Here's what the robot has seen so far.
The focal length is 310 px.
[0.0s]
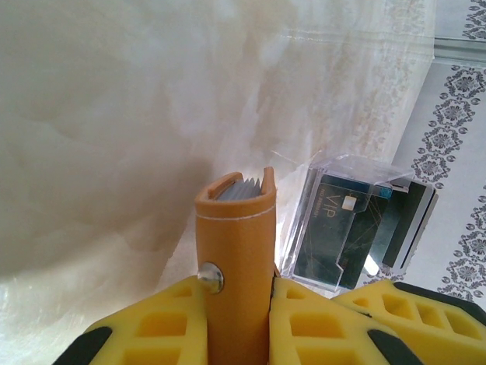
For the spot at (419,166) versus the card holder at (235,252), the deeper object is the spot at (419,166).
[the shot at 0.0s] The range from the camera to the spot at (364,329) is 6.3 centimeters.
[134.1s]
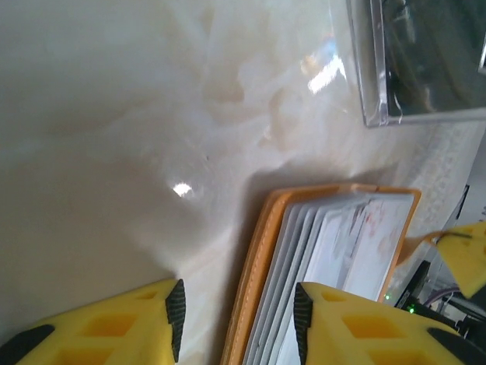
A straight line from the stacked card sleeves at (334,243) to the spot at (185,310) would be 6.9 centimeters long.
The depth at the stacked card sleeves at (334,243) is 13.1 centimeters.
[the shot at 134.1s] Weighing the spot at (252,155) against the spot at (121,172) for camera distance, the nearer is the spot at (121,172).
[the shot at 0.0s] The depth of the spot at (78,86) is 7.6 centimeters.
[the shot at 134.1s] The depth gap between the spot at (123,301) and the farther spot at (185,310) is 2.3 centimeters.
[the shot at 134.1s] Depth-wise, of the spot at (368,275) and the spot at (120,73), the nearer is the spot at (120,73).
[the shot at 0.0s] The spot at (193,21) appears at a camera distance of 9.8 centimeters.
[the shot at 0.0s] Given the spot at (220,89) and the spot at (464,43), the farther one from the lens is the spot at (464,43).
